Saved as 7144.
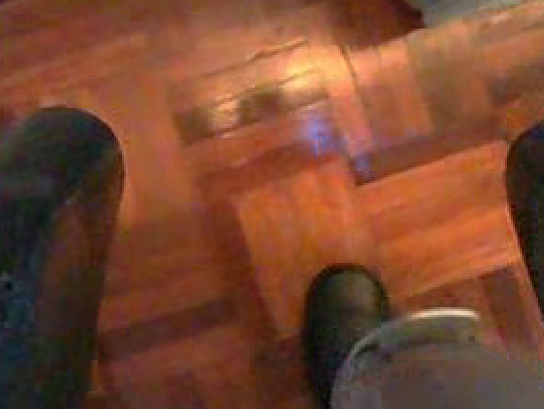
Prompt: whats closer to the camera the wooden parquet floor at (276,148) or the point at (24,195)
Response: the point at (24,195)

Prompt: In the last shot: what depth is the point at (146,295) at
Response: 683mm

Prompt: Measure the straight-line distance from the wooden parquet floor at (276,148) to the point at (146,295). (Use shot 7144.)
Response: 167mm

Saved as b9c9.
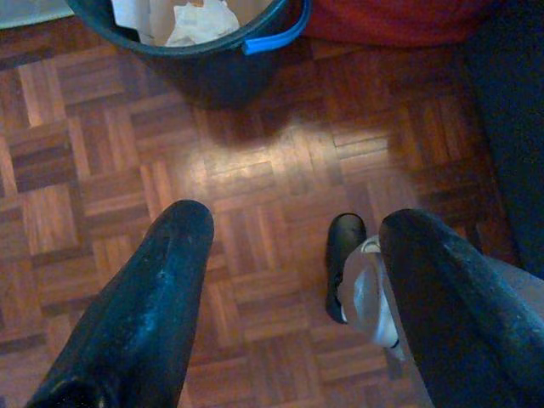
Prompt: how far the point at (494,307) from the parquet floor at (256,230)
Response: 563mm

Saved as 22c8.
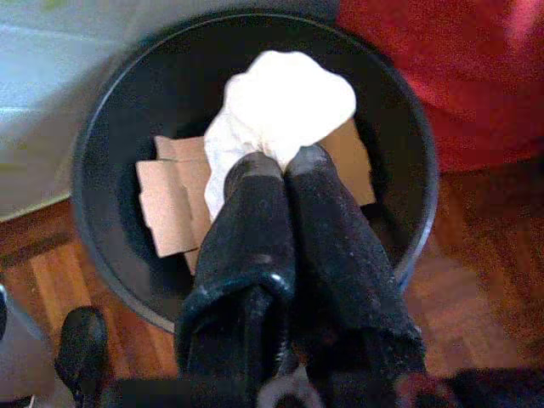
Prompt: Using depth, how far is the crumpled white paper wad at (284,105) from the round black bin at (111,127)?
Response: 247mm

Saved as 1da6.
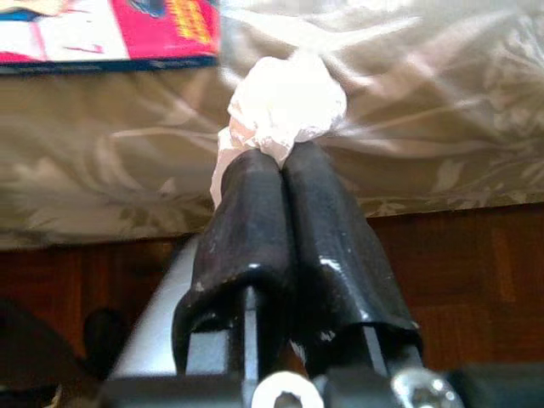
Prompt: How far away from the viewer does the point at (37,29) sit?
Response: 177mm

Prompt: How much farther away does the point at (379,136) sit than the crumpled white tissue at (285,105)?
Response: 132mm

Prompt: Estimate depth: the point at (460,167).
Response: 272mm

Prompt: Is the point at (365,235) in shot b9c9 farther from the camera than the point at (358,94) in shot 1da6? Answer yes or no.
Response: yes

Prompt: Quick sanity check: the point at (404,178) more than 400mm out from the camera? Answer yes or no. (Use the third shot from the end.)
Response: yes

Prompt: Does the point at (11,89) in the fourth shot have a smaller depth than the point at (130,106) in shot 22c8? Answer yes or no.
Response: yes

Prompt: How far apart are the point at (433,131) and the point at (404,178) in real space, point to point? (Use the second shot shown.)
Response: 96mm

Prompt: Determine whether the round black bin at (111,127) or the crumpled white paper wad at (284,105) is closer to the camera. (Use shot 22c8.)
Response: the crumpled white paper wad

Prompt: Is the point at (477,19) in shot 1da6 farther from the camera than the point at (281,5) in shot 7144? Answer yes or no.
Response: no

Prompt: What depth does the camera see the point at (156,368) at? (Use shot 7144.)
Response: 691mm

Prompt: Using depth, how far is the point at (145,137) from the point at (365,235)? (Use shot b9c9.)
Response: 436mm

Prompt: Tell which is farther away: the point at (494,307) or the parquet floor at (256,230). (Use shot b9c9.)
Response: the parquet floor at (256,230)

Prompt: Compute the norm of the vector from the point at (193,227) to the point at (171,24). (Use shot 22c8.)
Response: 198mm

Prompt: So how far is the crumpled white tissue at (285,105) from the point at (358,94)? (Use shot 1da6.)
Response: 125mm

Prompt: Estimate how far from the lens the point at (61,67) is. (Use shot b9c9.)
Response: 628mm

